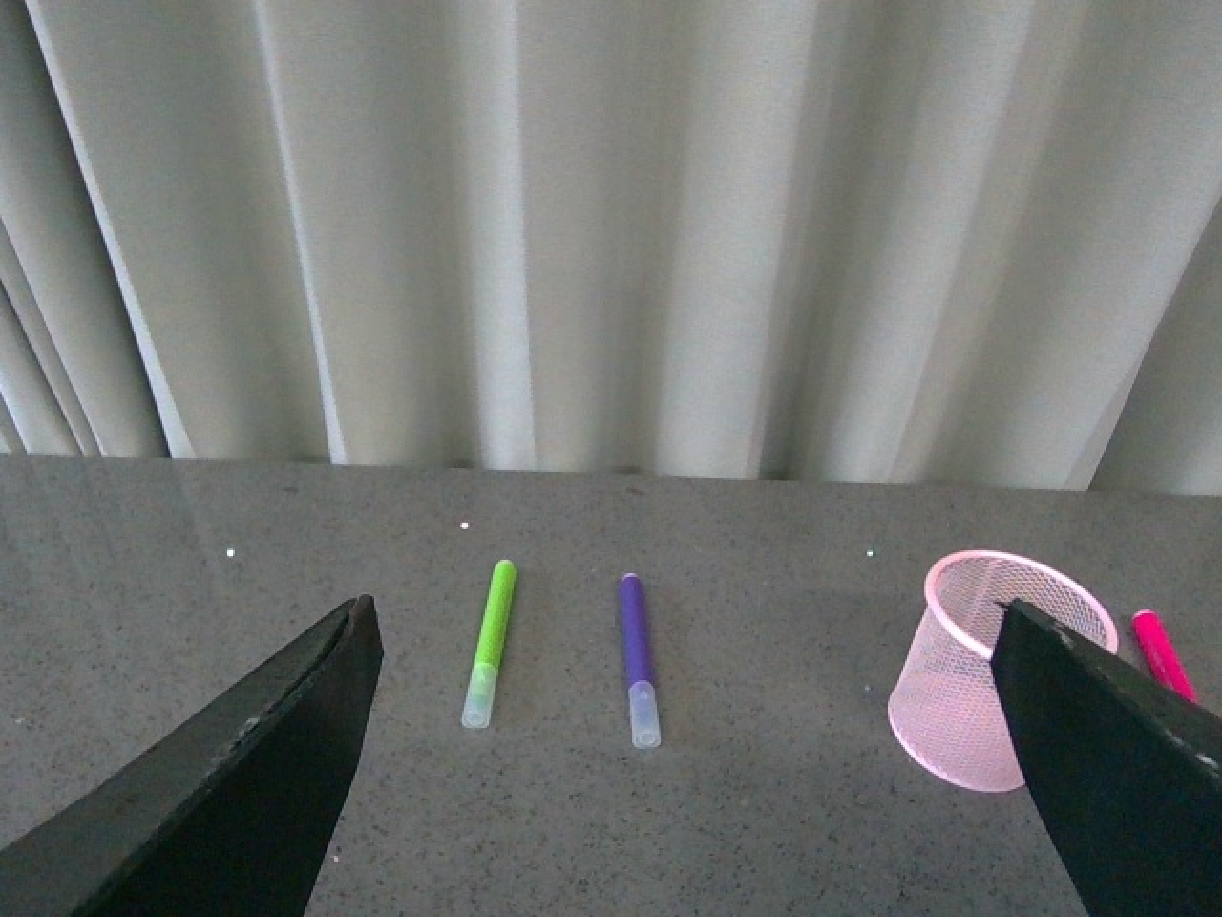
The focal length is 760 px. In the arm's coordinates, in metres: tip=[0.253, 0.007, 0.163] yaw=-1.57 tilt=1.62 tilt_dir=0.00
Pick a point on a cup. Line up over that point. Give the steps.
Cup: at (946, 698)
Spot straight below the gripper: below the picture
Gap right in the picture ≈ 0.165 m
Gap up in the picture ≈ 0.202 m
Picture right, in the arm's axes = (cos(yaw), sin(yaw)) = (cos(-1.57), sin(-1.57)) = (0.001, -1.000)
Picture up, in the arm's axes = (-sin(yaw), cos(yaw)) = (1.000, 0.001)
Move = gap right × picture right + gap up × picture up = 0.165 × (0.001, -1.000) + 0.202 × (1.000, 0.001) = (0.202, -0.165) m
Target = tip + move = (0.253, 0.007) + (0.202, -0.165) = (0.455, -0.158) m
Length of the move = √(0.202² + (-0.165)²) = 0.261 m
Lined up to begin with (within 0.02 m)? 0.261 ≥ 0.02, so no
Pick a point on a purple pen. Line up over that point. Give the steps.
Purple pen: at (638, 656)
Spot straight below the gripper: below the picture
Gap right in the picture ≈ 0.016 m
Gap up in the picture ≈ 0.279 m
Picture right, in the arm's axes = (cos(yaw), sin(yaw)) = (cos(-1.57), sin(-1.57)) = (0.001, -1.000)
Picture up, in the arm's axes = (-sin(yaw), cos(yaw)) = (1.000, 0.001)
Move = gap right × picture right + gap up × picture up = 0.016 × (0.001, -1.000) + 0.279 × (1.000, 0.001) = (0.279, -0.016) m
Target = tip + move = (0.253, 0.007) + (0.279, -0.016) = (0.532, -0.009) m
Length of the move = √(0.279² + (-0.016)²) = 0.279 m
Lined up to begin with (within 0.02 m)? 0.279 ≥ 0.02, so no
